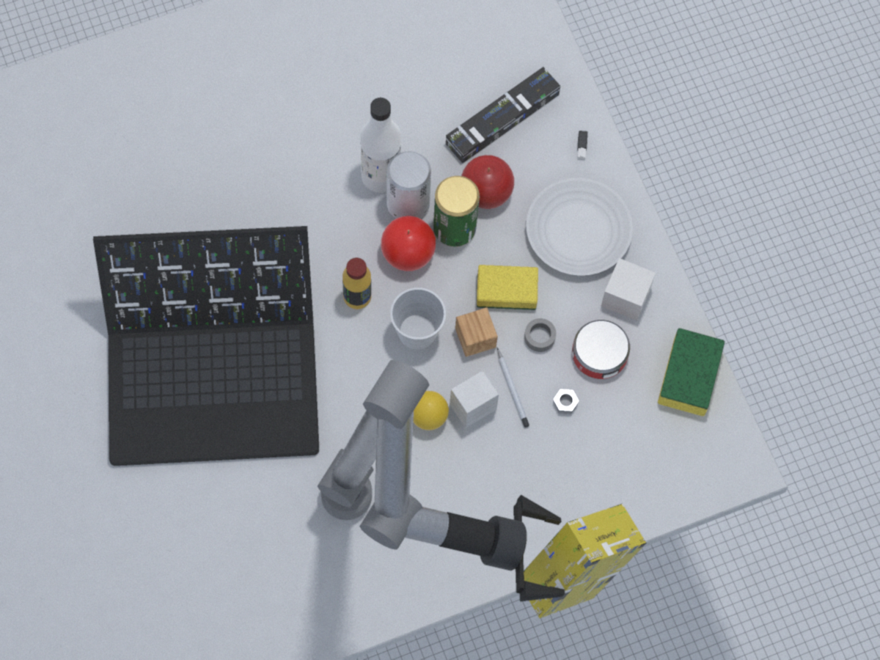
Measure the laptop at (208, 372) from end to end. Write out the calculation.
True size ≈ 33.7 cm
Edge pixels: (200, 231), (213, 460)
Size in pixels = √((213 - 200)² + (460 - 231)²) = 229 px
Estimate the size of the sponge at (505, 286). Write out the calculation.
True size ≈ 9.0 cm
Edge pixels: (477, 286), (537, 288)
Size in pixels = √((537 - 477)² + (288 - 286)²) = 60 px
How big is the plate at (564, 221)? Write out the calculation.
True size ≈ 16.2 cm
Edge pixels: (528, 211), (630, 241)
Size in pixels = √((630 - 528)² + (241 - 211)²) = 106 px
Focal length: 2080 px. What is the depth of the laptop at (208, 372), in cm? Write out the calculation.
Distance from the camera = focal length · true size / size in pixels = 2080 · 33.7 / 229 = 306.1 cm
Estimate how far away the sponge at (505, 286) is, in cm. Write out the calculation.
Distance from the camera = focal length · true size / size in pixels = 2080 · 9.0 / 60 = 312.0 cm
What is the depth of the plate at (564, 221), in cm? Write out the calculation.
Distance from the camera = focal length · true size / size in pixels = 2080 · 16.2 / 106 = 317.9 cm
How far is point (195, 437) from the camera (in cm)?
304.3
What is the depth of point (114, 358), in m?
3.084
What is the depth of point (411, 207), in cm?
313.1
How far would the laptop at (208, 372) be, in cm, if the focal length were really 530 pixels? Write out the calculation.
Distance from the camera = focal length · true size / size in pixels = 530 · 33.7 / 229 = 78.0 cm
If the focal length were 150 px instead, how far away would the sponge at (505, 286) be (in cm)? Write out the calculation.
Distance from the camera = focal length · true size / size in pixels = 150 · 9.0 / 60 = 22.5 cm
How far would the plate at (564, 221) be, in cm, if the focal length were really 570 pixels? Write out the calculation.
Distance from the camera = focal length · true size / size in pixels = 570 · 16.2 / 106 = 87.1 cm
